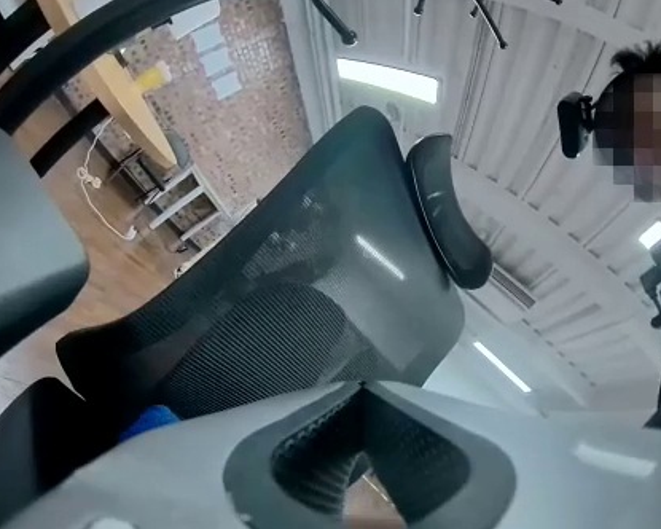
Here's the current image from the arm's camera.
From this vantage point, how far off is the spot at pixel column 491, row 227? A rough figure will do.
About 92 inches
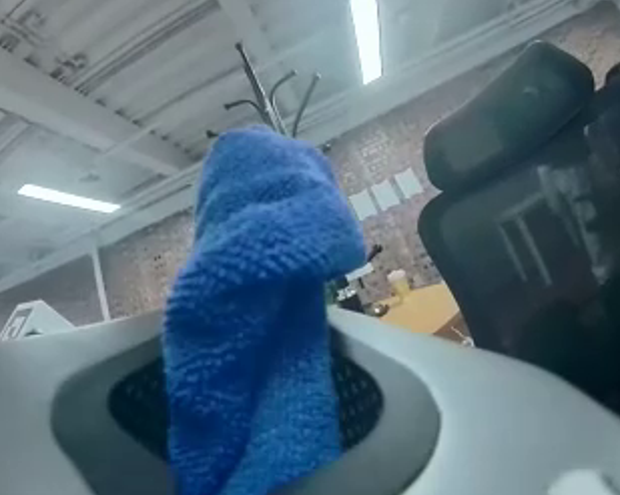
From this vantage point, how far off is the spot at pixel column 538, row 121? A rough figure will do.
About 18 inches
